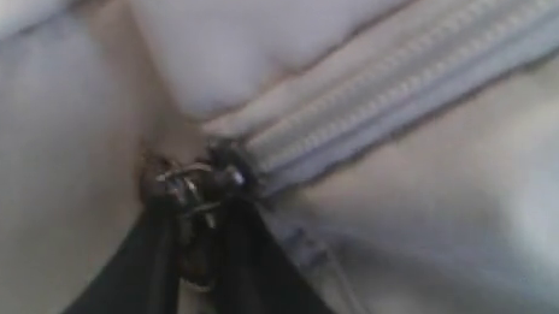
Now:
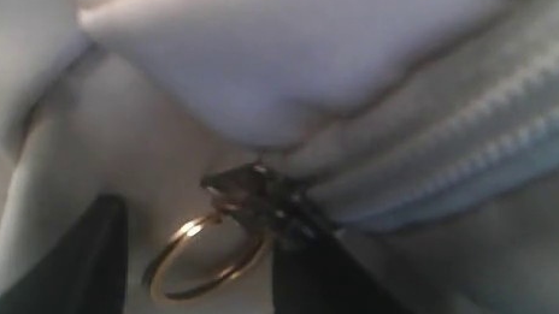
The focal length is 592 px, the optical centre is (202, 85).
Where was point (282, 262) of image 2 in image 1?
on the gripper
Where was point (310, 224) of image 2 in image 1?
on the gripper
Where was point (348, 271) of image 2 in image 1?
on the gripper
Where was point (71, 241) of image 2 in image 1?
on the gripper
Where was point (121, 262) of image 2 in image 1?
on the gripper
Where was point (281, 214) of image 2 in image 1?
on the gripper
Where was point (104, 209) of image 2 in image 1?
on the gripper
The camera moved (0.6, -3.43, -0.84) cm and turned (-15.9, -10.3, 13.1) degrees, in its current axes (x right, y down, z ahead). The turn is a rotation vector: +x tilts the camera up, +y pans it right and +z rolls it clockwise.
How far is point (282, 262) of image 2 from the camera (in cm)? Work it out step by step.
In image 1: it moves with the camera, so can't triangulate
Estimated depth ≈ 10.4 cm
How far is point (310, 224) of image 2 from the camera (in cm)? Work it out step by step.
In image 1: it moves with the camera, so can't triangulate
Estimated depth ≈ 9.7 cm
